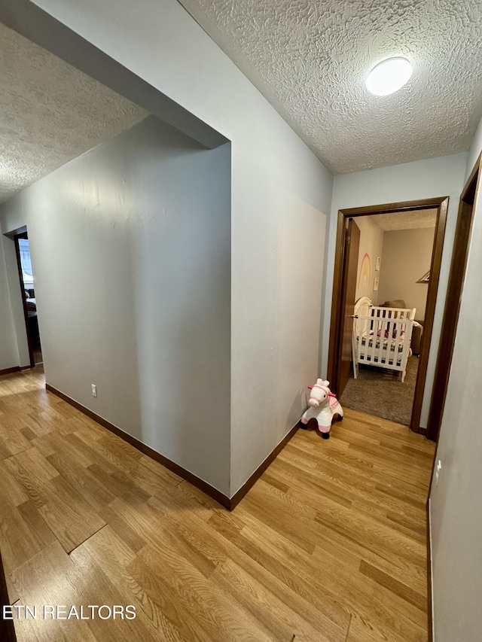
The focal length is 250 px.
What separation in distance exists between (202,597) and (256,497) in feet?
1.96

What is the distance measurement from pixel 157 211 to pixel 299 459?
6.87ft

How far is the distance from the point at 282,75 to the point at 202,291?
1.16 m

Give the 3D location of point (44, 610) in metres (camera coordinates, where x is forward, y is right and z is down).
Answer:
(1.07, -0.85, 1.25)

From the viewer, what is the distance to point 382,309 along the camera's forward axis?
377cm

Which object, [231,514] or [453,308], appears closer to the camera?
[231,514]

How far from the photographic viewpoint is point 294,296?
2008 millimetres

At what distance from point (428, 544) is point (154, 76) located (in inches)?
99.1

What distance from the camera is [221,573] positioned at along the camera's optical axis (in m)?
1.21

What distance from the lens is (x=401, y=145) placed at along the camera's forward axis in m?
1.83

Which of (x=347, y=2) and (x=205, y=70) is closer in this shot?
(x=347, y=2)

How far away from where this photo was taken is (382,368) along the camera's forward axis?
3.88 m

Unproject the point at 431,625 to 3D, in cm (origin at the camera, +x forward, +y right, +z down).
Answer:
(100, 77, 123)

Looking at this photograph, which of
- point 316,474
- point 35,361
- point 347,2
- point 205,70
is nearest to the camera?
point 347,2

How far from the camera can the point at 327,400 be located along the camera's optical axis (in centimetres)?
229

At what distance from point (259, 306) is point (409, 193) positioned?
68.6 inches

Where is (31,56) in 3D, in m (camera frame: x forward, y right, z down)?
(1.10, -0.93, -1.17)

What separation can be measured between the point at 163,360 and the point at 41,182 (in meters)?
2.31

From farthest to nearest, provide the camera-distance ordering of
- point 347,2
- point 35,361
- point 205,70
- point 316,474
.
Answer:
point 35,361 → point 316,474 → point 205,70 → point 347,2

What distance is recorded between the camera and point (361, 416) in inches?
102

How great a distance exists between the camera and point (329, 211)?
2.44 meters

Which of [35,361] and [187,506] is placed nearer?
[187,506]

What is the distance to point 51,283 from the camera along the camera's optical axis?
8.59 feet
